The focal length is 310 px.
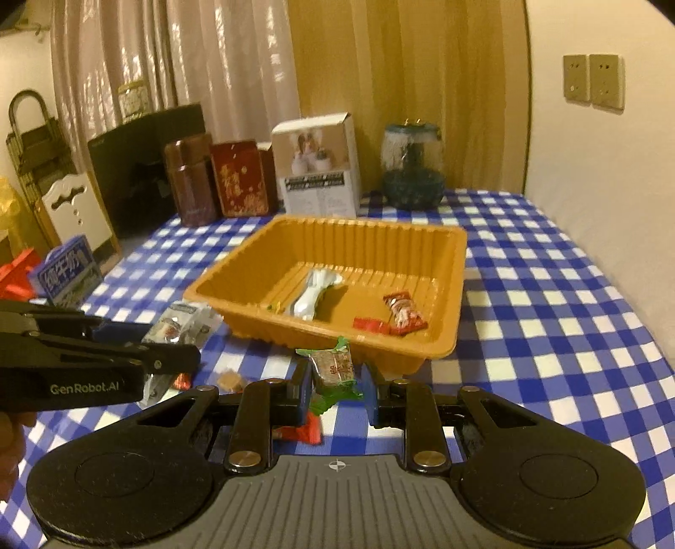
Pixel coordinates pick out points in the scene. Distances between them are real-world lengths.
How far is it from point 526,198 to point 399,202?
0.316 meters

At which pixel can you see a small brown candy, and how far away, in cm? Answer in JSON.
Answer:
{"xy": [230, 380], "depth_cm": 28.4}

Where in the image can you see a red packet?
[302,431]

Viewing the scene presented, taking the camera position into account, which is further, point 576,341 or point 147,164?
point 147,164

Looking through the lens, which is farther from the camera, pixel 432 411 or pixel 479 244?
pixel 479 244

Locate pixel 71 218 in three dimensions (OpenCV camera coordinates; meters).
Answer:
(-1.218, -0.338, 1.037)

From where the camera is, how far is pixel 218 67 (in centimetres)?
119.1

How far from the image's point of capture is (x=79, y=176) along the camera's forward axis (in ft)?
3.512

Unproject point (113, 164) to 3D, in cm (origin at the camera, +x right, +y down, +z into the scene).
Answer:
(-70.1, -39.9, 74.5)

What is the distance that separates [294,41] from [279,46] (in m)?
0.895

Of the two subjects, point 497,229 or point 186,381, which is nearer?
point 186,381

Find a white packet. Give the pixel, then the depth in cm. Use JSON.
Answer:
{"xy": [314, 294], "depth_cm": 35.3}

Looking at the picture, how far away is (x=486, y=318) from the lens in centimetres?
32.6

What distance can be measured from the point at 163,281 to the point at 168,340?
1.099 ft

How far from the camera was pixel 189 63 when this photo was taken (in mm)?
1164

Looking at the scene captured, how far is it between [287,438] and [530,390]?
21.8 centimetres

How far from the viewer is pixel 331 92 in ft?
1.824

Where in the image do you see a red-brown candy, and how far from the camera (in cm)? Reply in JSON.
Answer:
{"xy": [403, 315], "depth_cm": 32.7}

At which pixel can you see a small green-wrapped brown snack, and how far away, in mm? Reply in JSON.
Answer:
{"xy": [333, 368], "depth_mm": 140}

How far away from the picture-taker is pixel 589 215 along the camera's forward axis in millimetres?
388

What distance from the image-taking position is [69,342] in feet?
0.340

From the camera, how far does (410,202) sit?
1.845 feet

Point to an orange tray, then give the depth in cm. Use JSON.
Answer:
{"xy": [458, 270], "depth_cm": 29.2}
